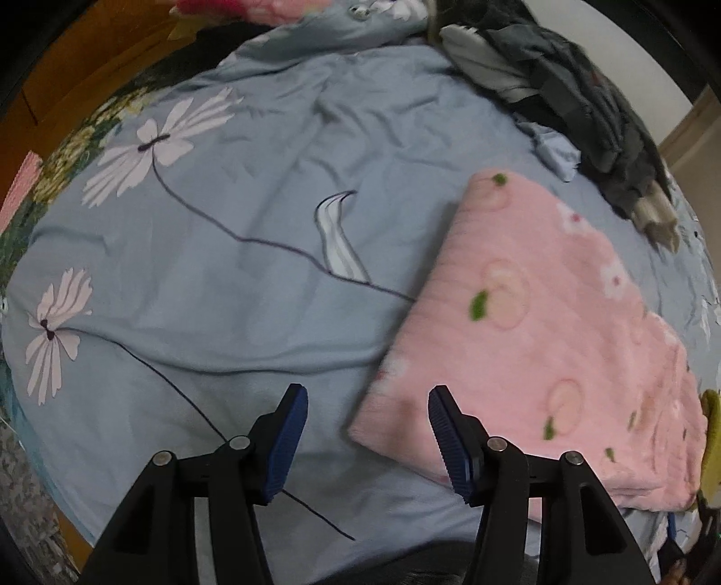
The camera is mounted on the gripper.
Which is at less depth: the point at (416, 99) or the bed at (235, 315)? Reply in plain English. The bed at (235, 315) is in front.
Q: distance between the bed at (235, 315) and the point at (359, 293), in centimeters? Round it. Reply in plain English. I get 10 centimetres.
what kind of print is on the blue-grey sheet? big pale flowers with thin dark stems
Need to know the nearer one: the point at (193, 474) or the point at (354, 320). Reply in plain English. The point at (193, 474), it seems.
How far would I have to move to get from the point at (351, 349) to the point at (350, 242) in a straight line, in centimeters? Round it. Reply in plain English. roughly 8 centimetres
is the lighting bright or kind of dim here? kind of dim
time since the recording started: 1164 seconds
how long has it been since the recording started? it's been 1164 seconds since the recording started.
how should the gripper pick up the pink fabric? pinch a folded edge and lift gently
